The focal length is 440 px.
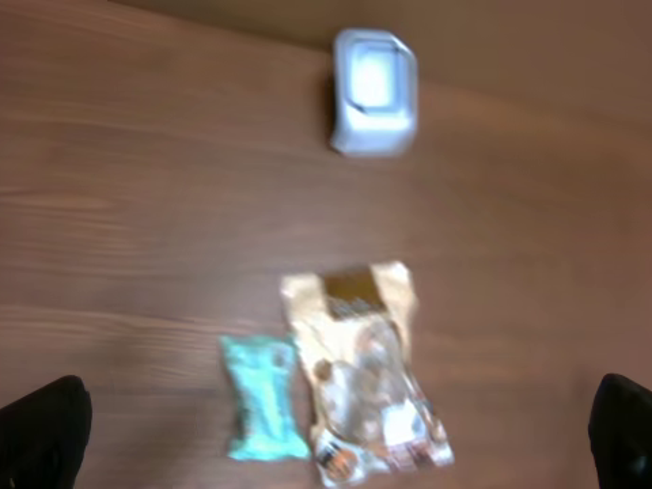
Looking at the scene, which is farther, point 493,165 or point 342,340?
point 493,165

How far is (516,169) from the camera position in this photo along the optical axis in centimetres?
65.6

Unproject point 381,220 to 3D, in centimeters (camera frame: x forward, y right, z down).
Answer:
(56.9, 7.1, -3.0)

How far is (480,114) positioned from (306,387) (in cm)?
46.8

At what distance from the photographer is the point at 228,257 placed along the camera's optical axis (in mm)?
501

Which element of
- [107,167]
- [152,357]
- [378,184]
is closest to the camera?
[152,357]

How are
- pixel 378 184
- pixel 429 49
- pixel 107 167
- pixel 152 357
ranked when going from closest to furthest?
pixel 152 357 → pixel 107 167 → pixel 378 184 → pixel 429 49

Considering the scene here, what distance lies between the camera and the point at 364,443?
18.38 inches

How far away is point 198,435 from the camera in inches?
17.65

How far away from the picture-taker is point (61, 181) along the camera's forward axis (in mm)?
470

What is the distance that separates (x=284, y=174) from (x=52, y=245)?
0.264 meters

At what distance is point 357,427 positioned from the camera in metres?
0.473

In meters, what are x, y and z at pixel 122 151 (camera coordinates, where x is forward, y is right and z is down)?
(0.497, -0.229, -0.105)

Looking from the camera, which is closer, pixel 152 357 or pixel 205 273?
pixel 152 357

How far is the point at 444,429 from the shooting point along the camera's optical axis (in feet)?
1.718

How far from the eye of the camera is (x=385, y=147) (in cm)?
57.1

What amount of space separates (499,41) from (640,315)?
470 millimetres

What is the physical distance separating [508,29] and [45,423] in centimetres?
79.5

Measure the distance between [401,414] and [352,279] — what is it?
162mm

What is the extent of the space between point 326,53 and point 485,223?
0.323m

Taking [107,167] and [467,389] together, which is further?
[467,389]

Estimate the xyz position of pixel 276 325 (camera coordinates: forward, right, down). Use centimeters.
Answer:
(49.7, -5.6, 9.1)

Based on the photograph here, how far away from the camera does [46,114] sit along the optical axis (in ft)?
1.584
